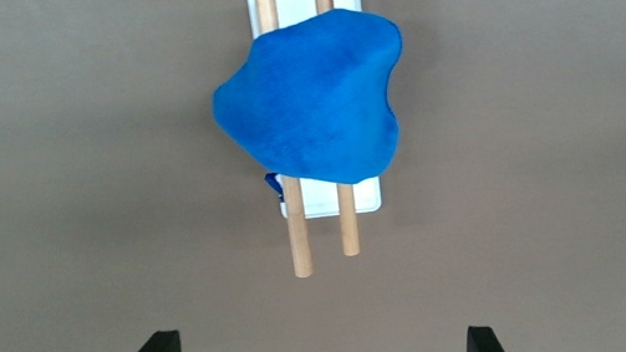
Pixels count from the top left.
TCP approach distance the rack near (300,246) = 227 millimetres
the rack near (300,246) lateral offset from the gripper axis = left 36 millimetres
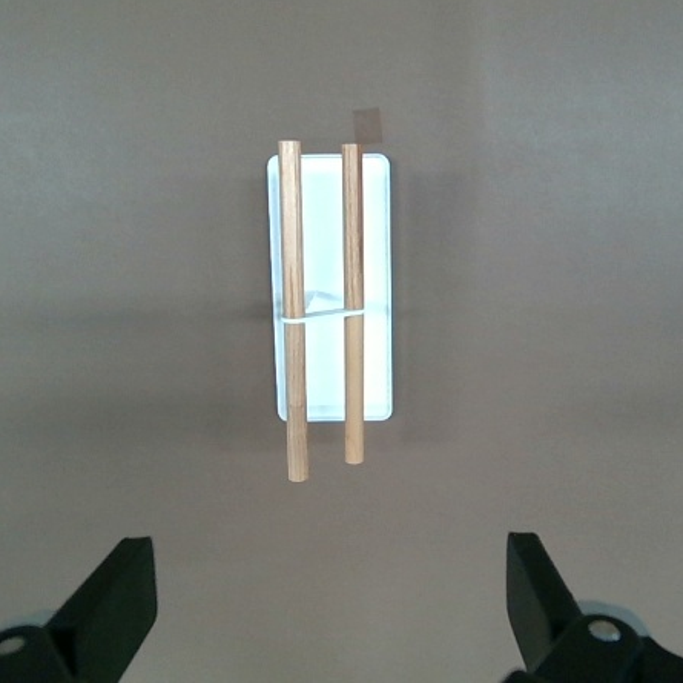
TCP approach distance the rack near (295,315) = 233 millimetres
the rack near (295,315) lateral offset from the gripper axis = left 40 millimetres
